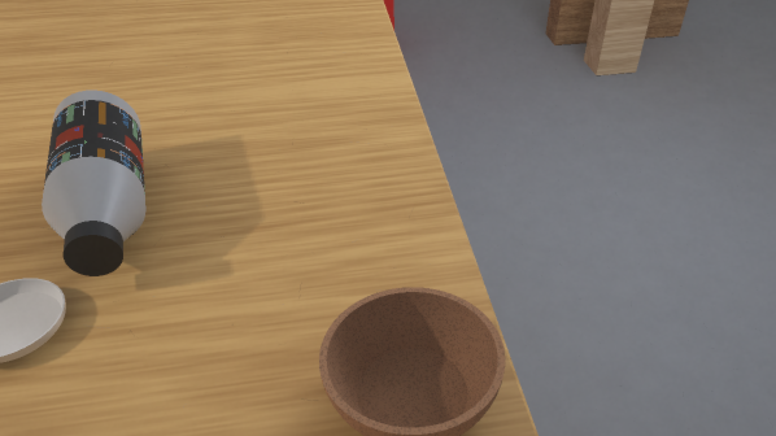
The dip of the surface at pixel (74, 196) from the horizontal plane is 30 degrees.
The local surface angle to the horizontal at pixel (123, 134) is 53 degrees.
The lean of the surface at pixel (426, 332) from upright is 31 degrees.
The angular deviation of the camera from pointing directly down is 51 degrees.
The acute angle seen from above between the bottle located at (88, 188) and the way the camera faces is 16 degrees.
